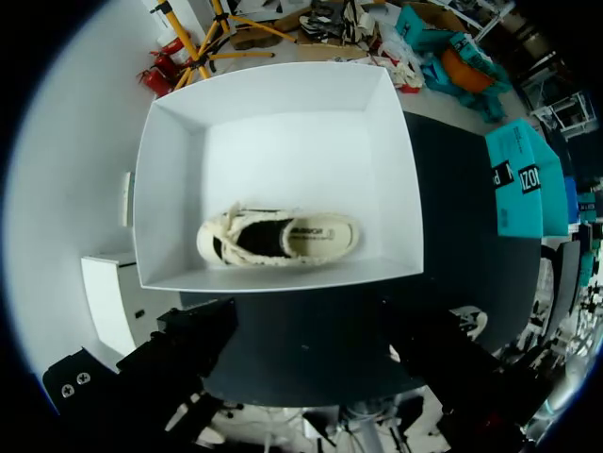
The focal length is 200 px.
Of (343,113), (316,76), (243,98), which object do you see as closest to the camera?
(316,76)

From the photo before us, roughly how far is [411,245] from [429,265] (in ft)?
0.569

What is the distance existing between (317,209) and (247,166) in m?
0.151

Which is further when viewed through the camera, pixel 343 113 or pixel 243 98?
pixel 343 113

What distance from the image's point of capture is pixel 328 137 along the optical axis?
0.340 m

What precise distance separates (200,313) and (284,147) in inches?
12.85

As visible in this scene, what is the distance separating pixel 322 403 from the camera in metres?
0.349

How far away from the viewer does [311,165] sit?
0.341m

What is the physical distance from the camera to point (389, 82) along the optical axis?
0.204 meters

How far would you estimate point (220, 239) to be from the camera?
26.1 cm

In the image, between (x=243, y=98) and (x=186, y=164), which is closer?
(x=243, y=98)

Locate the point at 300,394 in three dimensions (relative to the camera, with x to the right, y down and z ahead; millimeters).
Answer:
(-17, 373, 348)

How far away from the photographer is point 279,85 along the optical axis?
0.810 ft

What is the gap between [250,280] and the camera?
0.251 m

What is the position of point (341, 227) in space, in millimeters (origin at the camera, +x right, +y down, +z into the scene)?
(54, -7, 314)

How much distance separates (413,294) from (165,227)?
476mm

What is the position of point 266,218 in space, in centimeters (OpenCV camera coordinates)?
(-5.4, -1.8, 25.8)

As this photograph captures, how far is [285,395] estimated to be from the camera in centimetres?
34.8

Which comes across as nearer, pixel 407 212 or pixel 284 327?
pixel 407 212

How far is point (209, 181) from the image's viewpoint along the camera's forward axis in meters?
0.339

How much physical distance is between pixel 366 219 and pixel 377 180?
2.84 inches

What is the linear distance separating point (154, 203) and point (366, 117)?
408 mm

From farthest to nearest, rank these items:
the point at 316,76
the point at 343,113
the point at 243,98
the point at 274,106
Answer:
the point at 343,113
the point at 274,106
the point at 243,98
the point at 316,76
